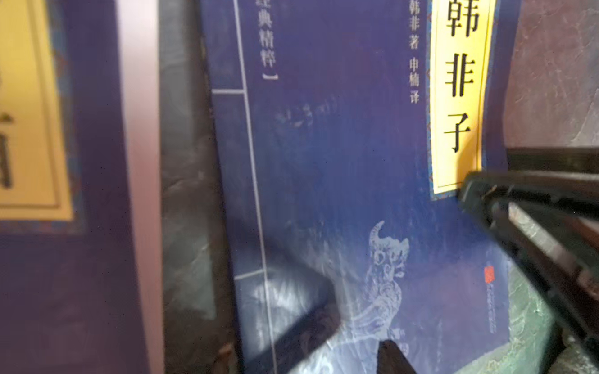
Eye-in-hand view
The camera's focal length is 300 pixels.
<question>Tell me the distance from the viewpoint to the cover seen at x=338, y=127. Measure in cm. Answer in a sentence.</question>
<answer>From the viewpoint of this photo, the cover seen at x=338, y=127 is 10.7cm away.</answer>
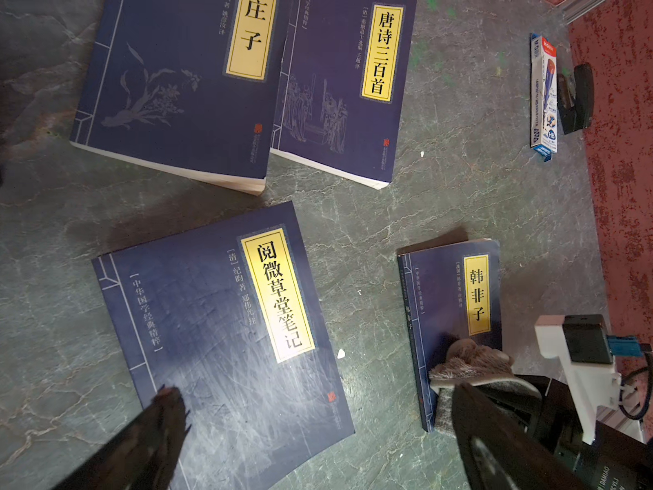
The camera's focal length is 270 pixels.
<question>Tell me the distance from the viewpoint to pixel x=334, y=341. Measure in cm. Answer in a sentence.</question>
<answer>From the viewpoint of this photo, pixel x=334, y=341 is 26.5cm away.</answer>
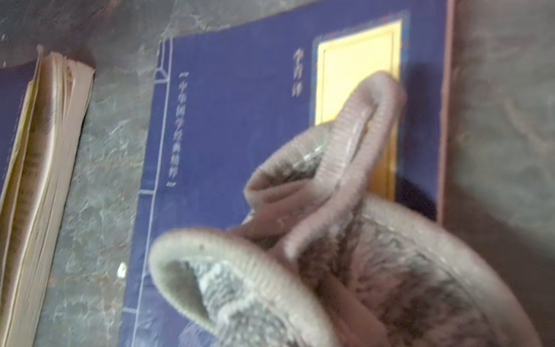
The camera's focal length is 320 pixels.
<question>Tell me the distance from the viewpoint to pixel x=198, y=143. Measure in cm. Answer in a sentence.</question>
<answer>From the viewpoint of this photo, pixel x=198, y=143 is 15.0cm away.</answer>
